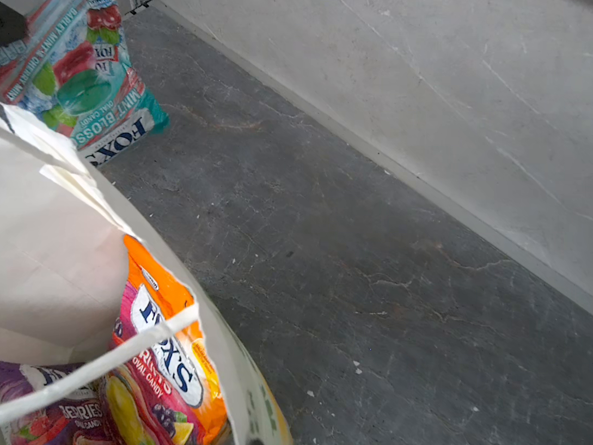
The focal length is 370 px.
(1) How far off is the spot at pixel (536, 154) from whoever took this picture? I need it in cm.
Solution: 39.0
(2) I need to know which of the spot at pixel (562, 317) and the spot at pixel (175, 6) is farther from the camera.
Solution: spot at pixel (175, 6)
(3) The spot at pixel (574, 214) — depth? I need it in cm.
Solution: 39.7
